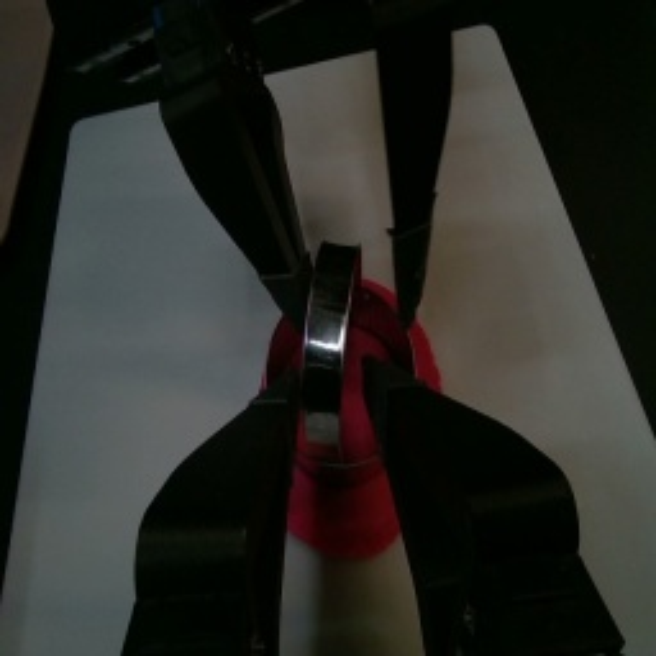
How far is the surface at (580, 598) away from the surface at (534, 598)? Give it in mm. ~8 mm
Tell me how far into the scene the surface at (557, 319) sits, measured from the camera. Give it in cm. Roughly 16.9 cm from the viewpoint.
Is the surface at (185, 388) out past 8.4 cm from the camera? yes
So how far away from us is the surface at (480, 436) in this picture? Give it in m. 0.091 m from the camera.
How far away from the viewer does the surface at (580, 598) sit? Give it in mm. That's 67 mm.
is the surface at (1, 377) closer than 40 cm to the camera yes
